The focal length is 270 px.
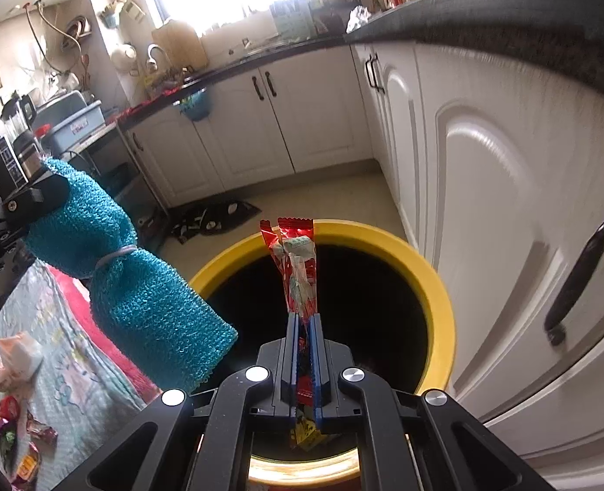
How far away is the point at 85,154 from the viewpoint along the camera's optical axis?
1214 mm

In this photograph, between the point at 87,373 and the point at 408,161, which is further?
the point at 408,161

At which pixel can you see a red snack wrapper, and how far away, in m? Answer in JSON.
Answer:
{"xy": [299, 266], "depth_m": 0.142}

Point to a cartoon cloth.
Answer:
[66, 388]

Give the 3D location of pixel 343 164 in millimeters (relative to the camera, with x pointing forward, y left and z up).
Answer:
(1324, -214, 417)

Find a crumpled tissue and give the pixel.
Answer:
[18,353]

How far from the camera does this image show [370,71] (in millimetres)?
712

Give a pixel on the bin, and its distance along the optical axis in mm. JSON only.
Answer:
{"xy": [432, 283], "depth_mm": 212}

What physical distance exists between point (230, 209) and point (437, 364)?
4.634 feet

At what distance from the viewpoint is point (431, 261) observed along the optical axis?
529 mm

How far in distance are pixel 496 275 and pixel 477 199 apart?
86mm

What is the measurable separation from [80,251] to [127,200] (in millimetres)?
1643

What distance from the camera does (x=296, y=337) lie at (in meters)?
0.100

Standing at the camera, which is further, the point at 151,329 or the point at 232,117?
the point at 232,117

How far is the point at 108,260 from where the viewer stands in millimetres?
118

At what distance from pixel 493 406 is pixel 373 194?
1080 millimetres

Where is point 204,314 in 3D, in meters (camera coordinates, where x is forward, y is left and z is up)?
(0.147, 0.058, -0.040)

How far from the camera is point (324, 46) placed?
917 millimetres

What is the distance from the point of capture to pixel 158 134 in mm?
1212

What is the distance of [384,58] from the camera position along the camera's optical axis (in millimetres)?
505

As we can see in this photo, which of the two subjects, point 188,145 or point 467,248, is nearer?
point 467,248
